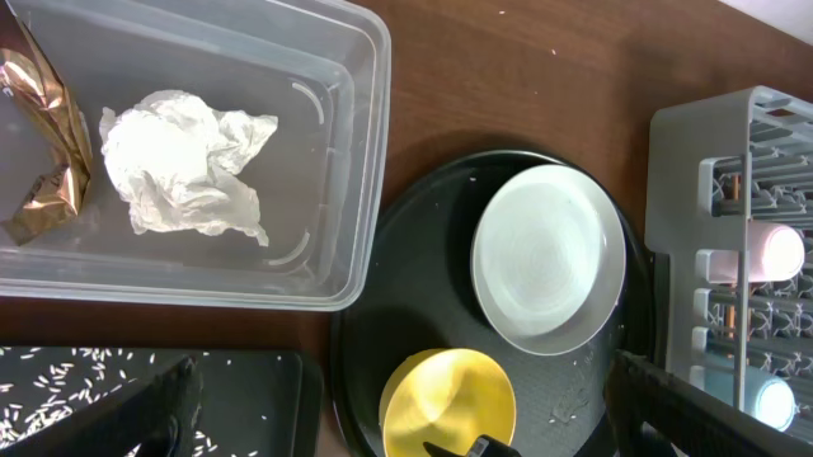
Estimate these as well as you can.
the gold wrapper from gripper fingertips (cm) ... 27.8
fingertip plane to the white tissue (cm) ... 19.1
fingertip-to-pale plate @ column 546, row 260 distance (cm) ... 35.9
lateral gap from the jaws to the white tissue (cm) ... left 14.7
